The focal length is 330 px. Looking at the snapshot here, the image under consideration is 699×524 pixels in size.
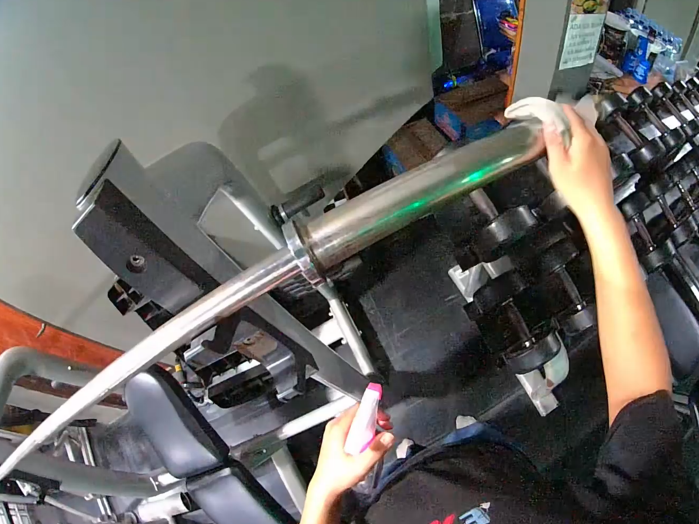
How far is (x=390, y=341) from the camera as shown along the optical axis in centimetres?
145.4

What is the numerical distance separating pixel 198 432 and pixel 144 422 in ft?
0.657

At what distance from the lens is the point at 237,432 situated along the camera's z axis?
1.420m

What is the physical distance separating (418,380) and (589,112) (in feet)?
4.241

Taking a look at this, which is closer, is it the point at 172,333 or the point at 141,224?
the point at 141,224

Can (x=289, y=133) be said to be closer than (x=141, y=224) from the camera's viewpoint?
No

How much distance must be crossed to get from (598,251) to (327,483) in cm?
41.7

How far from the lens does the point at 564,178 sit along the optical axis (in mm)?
280

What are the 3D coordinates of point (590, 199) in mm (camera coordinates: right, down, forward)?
(247, -71, 267)

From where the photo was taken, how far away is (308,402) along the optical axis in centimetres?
137.3

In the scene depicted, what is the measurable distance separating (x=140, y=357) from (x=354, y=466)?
27.7 centimetres

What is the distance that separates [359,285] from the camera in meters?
1.643

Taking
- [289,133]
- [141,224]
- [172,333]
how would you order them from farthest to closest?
[289,133] → [172,333] → [141,224]

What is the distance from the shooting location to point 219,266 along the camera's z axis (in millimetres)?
393

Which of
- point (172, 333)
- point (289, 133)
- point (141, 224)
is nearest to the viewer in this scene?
point (141, 224)

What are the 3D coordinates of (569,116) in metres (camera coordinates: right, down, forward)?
(0.221, -0.159, 0.257)

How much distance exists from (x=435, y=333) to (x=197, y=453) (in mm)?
1079

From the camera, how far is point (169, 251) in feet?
0.906

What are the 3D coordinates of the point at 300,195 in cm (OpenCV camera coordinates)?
(-15.7, -20.9, 101.3)

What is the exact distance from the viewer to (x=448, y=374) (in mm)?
1299

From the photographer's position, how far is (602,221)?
0.865 ft

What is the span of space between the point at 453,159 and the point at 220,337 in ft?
0.924
